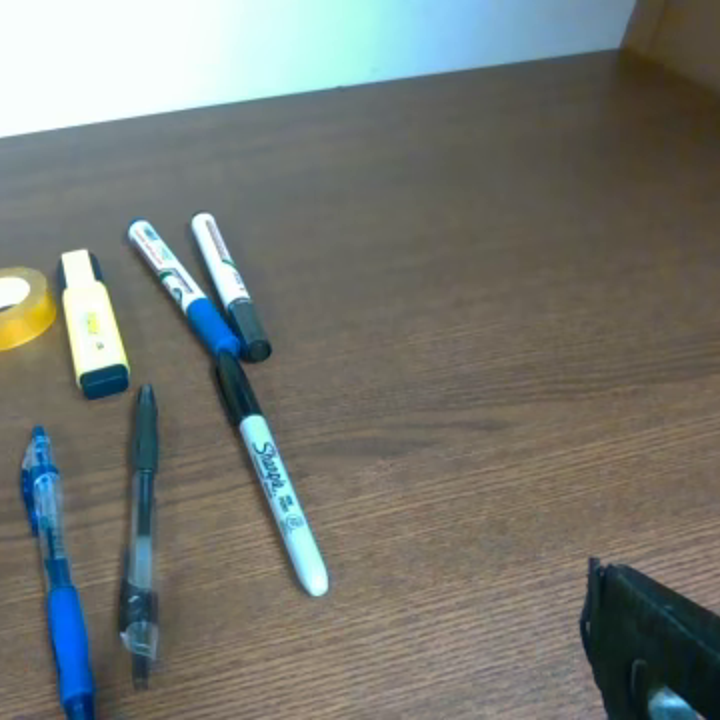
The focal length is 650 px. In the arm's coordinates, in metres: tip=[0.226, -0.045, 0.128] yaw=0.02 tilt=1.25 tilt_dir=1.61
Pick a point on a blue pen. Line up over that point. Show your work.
Blue pen: at (43, 483)
Where the gripper would land: below the picture
Offset right in the picture ≈ -0.105 m
Offset up in the picture ≈ 0.119 m
Picture right, in the arm's axes = (cos(yaw), sin(yaw)) = (cos(0.02), sin(0.02)) = (1.000, 0.020)
Picture up, in the arm's axes = (-sin(yaw), cos(yaw)) = (-0.020, 1.000)
Move = offset right × picture right + offset up × picture up = -0.105 × (1.000, 0.020) + 0.119 × (-0.020, 1.000) = (-0.107, 0.117) m
New position = tip + move = (0.226, -0.045) + (-0.107, 0.117) = (0.119, 0.072) m
Length of the move = √((-0.107)² + 0.117²) = 0.159 m
Lined up before moving (within 0.02 m)? 0.159 ≥ 0.02, so no
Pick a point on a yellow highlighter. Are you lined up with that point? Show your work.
Yellow highlighter: at (101, 361)
Where the gripper would land: below the picture
Offset right in the picture ≈ -0.093 m
Offset up in the picture ≈ 0.188 m
Picture right, in the arm's axes = (cos(yaw), sin(yaw)) = (cos(0.02), sin(0.02)) = (1.000, 0.020)
Picture up, in the arm's axes = (-sin(yaw), cos(yaw)) = (-0.020, 1.000)
Move = offset right × picture right + offset up × picture up = -0.093 × (1.000, 0.020) + 0.188 × (-0.020, 1.000) = (-0.097, 0.186) m
New position = tip + move = (0.226, -0.045) + (-0.097, 0.186) = (0.129, 0.141) m
Length of the move = √((-0.097)² + 0.186²) = 0.210 m
Lined up (within 0.02 m)? 0.210 ≥ 0.02, so no
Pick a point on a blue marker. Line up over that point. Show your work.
Blue marker: at (211, 329)
Where the gripper would land: below the picture
Offset right in the picture ≈ -0.041 m
Offset up in the picture ≈ 0.212 m
Picture right, in the arm's axes = (cos(yaw), sin(yaw)) = (cos(0.02), sin(0.02)) = (1.000, 0.020)
Picture up, in the arm's axes = (-sin(yaw), cos(yaw)) = (-0.020, 1.000)
Move = offset right × picture right + offset up × picture up = -0.041 × (1.000, 0.020) + 0.212 × (-0.020, 1.000) = (-0.045, 0.211) m
New position = tip + move = (0.226, -0.045) + (-0.045, 0.211) = (0.181, 0.166) m
Length of the move = √((-0.045)² + 0.211²) = 0.216 m
Lined up before moving (within 0.02 m)? 0.216 ≥ 0.02, so no
